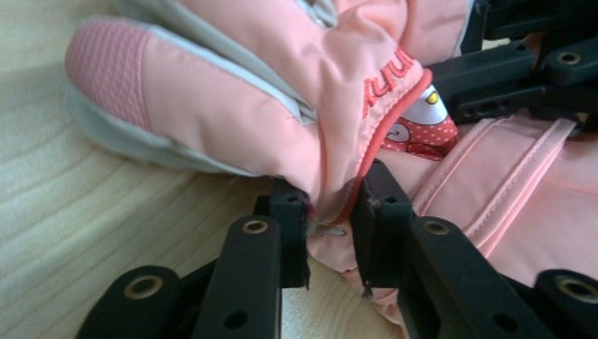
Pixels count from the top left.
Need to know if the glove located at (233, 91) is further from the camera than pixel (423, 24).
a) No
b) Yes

a)

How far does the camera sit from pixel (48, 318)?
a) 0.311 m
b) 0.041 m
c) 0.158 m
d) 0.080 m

d)

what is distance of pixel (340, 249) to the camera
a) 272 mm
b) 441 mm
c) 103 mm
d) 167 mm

c)

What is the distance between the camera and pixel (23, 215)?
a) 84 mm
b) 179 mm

a)

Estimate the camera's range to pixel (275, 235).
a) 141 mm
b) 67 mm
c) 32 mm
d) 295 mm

b)

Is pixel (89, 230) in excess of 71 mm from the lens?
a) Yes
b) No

a)

